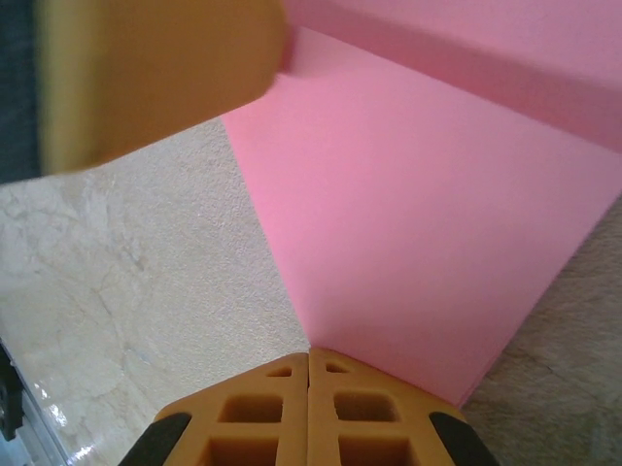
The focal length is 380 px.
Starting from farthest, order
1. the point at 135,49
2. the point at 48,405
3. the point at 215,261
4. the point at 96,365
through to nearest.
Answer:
the point at 48,405, the point at 96,365, the point at 215,261, the point at 135,49

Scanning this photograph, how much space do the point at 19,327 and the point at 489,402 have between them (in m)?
0.305

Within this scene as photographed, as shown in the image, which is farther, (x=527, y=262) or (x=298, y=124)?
(x=298, y=124)

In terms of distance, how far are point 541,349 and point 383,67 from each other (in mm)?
56

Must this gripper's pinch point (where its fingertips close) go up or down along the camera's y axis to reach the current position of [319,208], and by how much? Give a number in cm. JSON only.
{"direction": "up", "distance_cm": 3.9}

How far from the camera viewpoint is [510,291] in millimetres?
63

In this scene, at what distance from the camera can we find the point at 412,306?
2.94 inches

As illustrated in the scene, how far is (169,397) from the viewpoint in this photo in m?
0.145

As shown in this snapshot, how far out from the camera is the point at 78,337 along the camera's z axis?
195 mm

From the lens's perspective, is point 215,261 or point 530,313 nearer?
point 530,313

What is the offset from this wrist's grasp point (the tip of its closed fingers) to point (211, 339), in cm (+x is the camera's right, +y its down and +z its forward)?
(-3.1, 0.0, 2.7)

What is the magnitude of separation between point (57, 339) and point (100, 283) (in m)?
0.083

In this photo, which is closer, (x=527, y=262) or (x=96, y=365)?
(x=527, y=262)

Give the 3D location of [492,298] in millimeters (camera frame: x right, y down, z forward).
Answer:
(32, 12, 65)

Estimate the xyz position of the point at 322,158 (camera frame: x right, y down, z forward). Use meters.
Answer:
(0.003, -0.015, 0.081)

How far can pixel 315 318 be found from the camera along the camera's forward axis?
0.091 m

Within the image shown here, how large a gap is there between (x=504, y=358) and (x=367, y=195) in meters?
0.038

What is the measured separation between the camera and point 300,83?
0.081 metres

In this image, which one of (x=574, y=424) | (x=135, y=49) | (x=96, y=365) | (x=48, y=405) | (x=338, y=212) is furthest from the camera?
(x=48, y=405)

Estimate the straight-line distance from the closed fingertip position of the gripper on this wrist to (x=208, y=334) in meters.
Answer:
0.043

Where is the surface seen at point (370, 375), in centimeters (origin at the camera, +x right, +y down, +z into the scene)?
(1.3, 2.9, 7.7)

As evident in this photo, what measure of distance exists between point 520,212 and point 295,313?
0.185ft

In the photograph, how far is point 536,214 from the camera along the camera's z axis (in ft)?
0.195

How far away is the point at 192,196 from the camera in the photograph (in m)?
0.113

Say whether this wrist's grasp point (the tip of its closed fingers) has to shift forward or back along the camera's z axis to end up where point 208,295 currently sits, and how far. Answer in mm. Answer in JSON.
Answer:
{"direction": "forward", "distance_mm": 24}

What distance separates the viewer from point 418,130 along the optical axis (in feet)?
0.223

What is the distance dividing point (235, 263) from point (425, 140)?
62 millimetres
